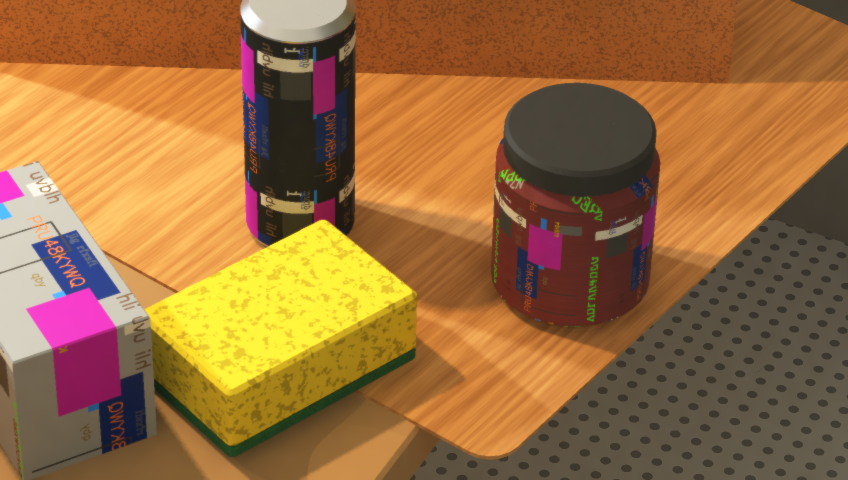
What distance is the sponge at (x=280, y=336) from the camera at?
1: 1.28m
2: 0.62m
1
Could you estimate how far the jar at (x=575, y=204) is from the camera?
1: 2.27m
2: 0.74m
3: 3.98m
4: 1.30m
4
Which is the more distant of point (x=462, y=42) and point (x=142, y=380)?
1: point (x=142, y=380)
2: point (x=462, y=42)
2
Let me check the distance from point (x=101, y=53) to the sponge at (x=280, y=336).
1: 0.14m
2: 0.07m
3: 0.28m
3
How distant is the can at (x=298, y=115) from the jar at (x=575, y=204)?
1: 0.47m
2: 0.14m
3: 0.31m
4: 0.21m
2
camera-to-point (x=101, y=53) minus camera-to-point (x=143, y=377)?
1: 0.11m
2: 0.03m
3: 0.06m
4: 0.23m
4
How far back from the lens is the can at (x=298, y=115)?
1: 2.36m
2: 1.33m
2
